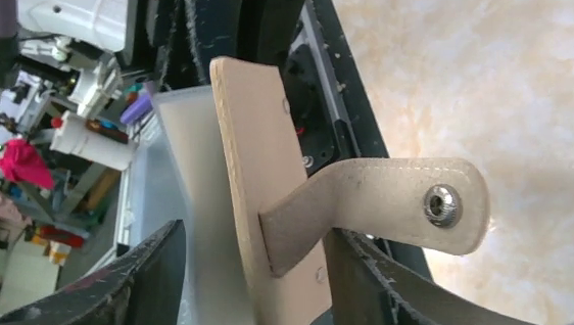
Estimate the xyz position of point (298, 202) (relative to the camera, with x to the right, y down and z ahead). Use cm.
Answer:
(0.3, 1.2, 13.1)

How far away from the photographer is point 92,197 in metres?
3.74

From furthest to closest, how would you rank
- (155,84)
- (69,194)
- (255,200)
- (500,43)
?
(69,194)
(500,43)
(155,84)
(255,200)

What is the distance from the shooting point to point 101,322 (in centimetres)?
7.0

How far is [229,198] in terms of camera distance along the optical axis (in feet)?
0.48

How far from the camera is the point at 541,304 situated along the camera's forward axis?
0.28 m

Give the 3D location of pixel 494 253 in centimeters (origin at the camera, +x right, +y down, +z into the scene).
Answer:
(14.6, 6.4, 31.6)

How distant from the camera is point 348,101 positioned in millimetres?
499

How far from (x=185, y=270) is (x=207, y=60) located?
0.09 metres

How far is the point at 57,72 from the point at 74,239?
9.460 ft

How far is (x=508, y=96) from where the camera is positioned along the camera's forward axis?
1.149ft

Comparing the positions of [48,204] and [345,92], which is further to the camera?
[48,204]

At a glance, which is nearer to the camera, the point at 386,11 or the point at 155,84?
the point at 155,84

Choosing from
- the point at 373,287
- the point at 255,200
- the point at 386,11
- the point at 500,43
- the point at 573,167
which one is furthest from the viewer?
the point at 386,11

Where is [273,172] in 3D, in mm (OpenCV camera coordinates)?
(-5, 3, 151)

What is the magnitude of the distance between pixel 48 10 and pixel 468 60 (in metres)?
0.39

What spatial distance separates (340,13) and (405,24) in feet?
0.40

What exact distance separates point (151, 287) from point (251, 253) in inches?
1.43

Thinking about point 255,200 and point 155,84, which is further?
point 155,84

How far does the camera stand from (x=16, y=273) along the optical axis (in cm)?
462.1

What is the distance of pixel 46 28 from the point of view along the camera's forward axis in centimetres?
42.9

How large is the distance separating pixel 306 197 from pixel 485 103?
286mm

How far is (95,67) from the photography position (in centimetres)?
134.9
